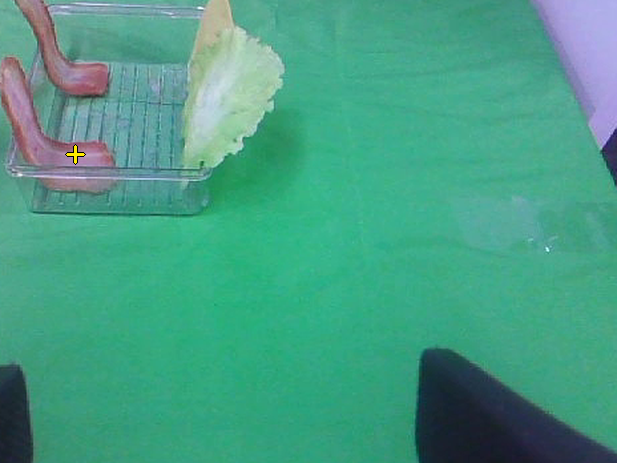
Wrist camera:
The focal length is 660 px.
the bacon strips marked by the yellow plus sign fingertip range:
37.7 cm.
